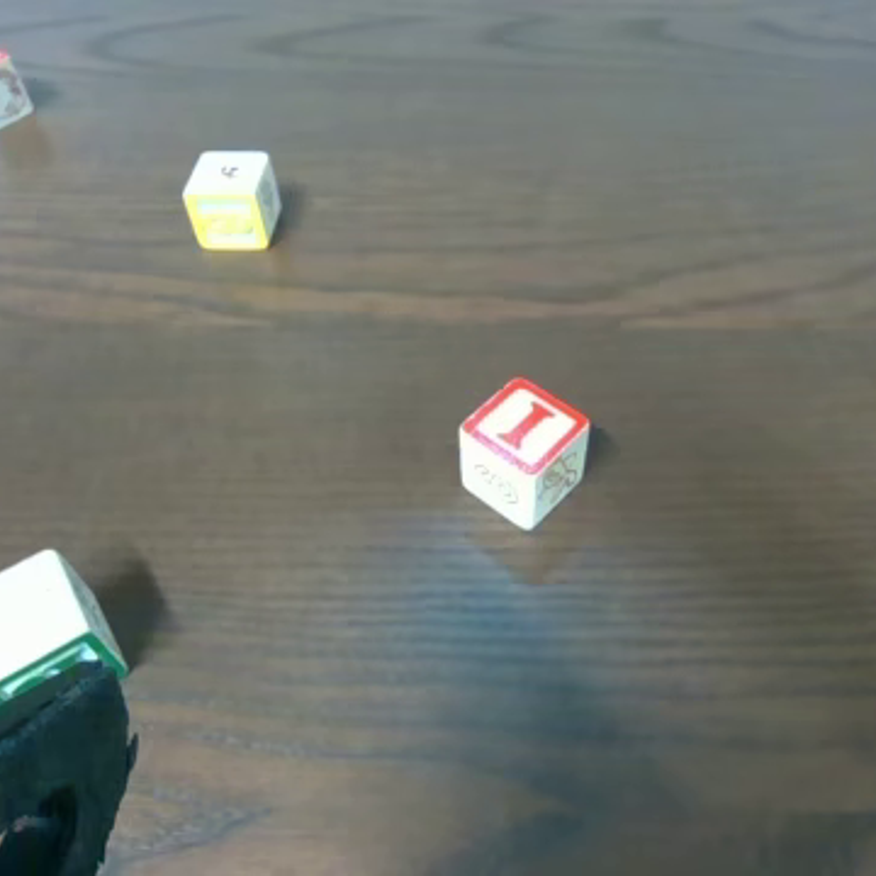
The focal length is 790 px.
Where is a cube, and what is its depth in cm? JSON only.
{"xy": [521, 434], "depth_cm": 24.0}
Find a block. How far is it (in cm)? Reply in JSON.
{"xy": [25, 619], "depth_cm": 20.3}
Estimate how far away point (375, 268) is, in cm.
33.8
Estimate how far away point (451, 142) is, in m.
0.402
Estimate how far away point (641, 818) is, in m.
0.201
